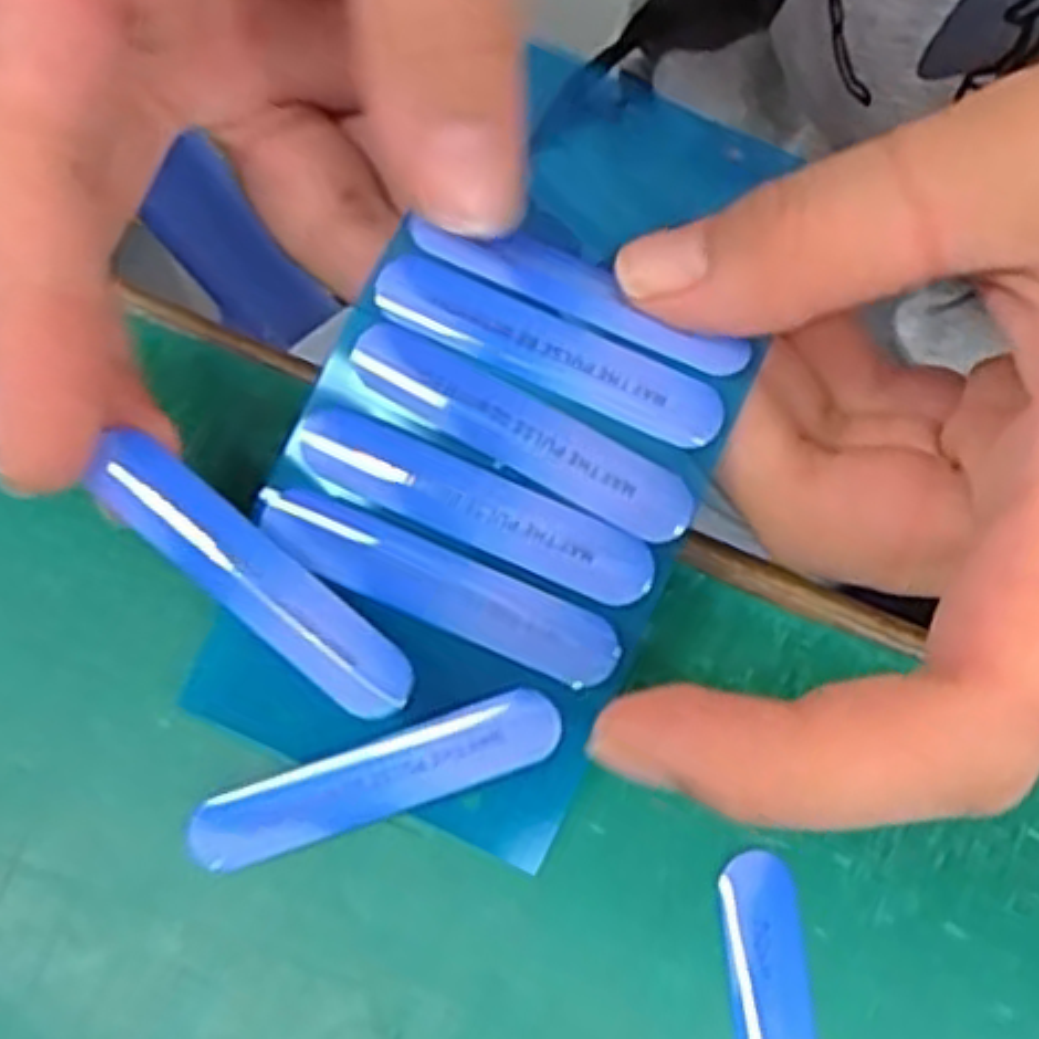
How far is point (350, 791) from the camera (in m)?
0.168
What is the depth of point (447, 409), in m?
0.173
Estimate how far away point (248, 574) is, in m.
0.160
